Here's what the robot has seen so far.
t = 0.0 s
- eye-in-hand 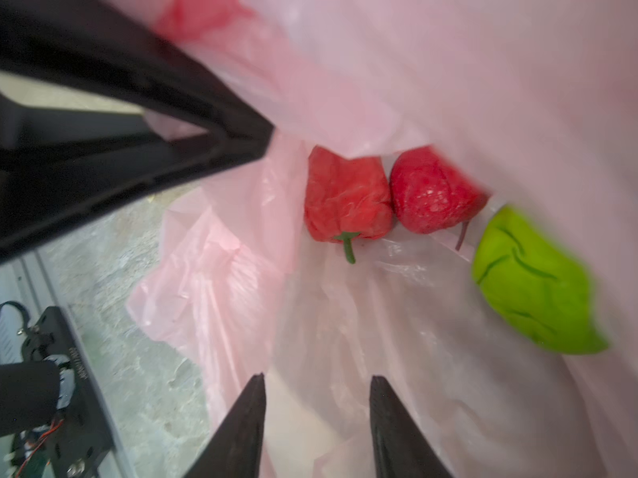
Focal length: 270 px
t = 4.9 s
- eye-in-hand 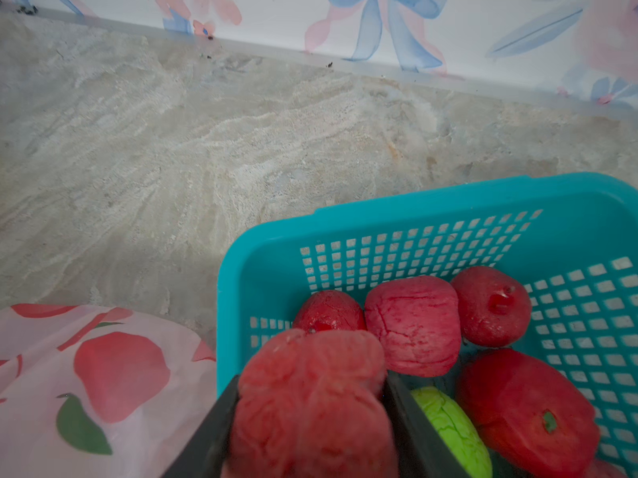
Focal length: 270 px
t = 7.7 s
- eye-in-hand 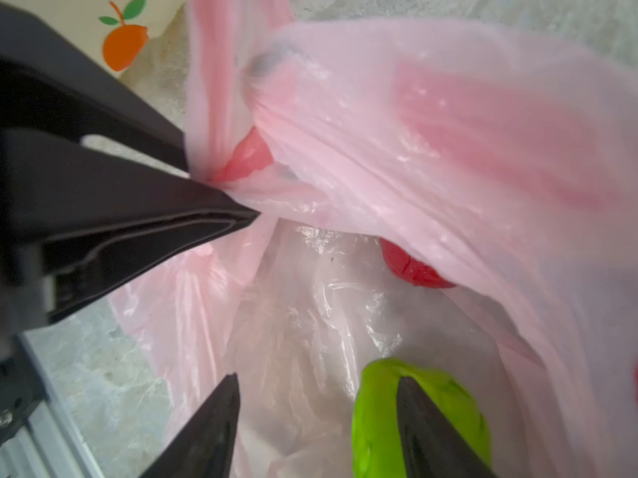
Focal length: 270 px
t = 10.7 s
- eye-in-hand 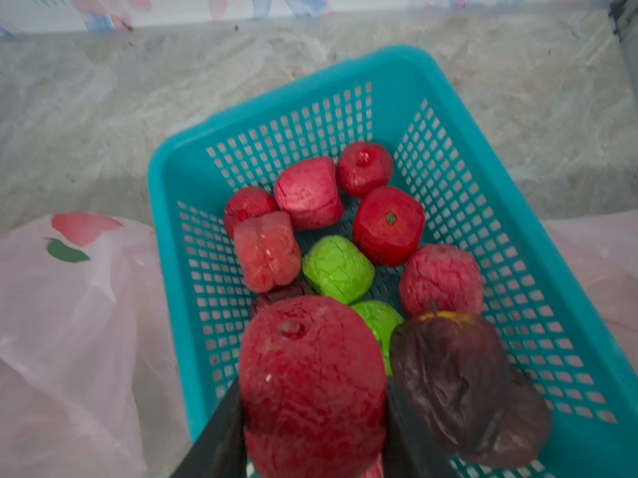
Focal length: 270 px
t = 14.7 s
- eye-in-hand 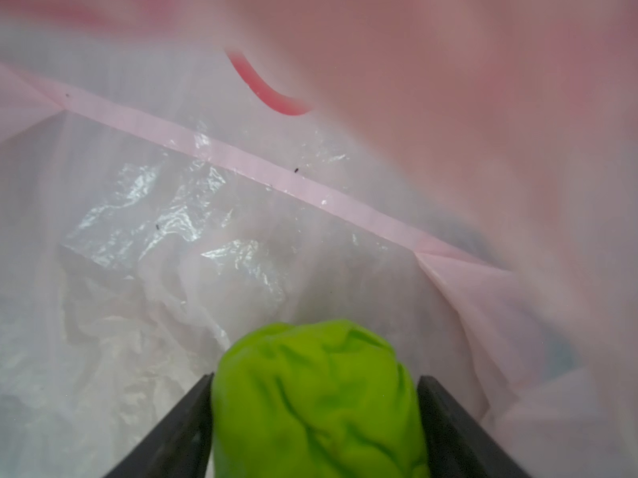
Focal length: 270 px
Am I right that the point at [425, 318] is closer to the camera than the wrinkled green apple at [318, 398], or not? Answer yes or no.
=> No
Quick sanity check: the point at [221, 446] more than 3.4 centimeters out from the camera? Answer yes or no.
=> Yes
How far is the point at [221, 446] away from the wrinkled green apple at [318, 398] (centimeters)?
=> 2.7
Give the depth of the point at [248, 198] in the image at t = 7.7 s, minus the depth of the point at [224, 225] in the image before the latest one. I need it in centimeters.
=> -18.3
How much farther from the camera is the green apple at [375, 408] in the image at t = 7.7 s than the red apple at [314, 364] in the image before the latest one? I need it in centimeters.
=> 6.6
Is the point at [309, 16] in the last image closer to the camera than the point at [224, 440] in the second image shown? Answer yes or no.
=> No
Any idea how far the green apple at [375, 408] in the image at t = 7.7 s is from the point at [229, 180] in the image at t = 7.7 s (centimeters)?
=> 13.0
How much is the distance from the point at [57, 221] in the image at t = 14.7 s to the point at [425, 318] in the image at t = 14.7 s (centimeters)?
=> 16.5
